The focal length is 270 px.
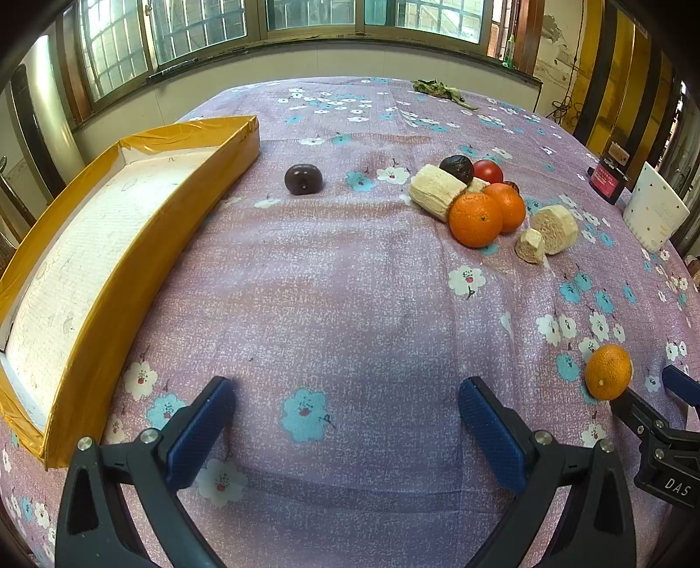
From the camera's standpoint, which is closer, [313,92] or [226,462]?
[226,462]

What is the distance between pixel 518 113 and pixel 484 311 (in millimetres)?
620

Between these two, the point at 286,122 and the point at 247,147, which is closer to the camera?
the point at 247,147

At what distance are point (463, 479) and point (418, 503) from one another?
0.071 feet

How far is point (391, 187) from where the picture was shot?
0.19 m

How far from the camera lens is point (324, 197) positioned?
0.18 m

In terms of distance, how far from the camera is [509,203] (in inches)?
5.74

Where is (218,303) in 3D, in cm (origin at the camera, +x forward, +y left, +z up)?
(13.5, 6.9, -0.1)

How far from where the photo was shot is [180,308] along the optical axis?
132 mm

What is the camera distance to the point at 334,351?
12.1cm

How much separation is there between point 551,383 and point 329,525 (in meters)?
0.13

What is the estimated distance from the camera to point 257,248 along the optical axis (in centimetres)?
15.6

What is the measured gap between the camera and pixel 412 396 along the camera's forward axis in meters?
0.11

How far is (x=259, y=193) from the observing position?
19.0cm

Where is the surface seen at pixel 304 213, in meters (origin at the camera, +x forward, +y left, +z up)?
(0.173, 0.028, 0.060)

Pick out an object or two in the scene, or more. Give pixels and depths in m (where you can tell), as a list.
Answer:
- yellow-rimmed tray (210, 173): 0.159 m
- lone orange (608, 372)
- tomato (489, 171): 0.173 m
- dark plum (303, 179): 0.178 m

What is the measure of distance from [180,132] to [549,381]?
0.39 meters

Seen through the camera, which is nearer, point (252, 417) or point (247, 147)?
point (252, 417)
